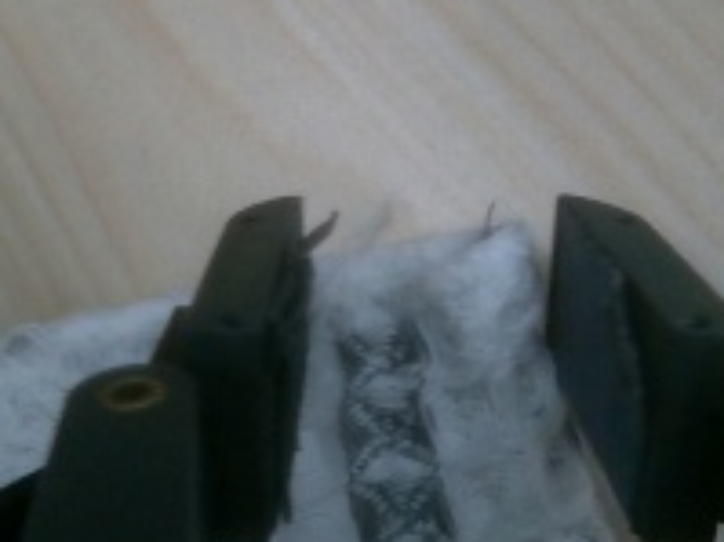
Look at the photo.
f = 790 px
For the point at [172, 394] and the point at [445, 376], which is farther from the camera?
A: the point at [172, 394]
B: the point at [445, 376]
B
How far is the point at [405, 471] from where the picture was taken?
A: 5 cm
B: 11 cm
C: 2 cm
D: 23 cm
B
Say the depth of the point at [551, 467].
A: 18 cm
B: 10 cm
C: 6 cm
B
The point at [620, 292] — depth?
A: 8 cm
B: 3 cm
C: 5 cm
A
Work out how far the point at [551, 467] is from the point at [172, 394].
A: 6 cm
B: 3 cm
A
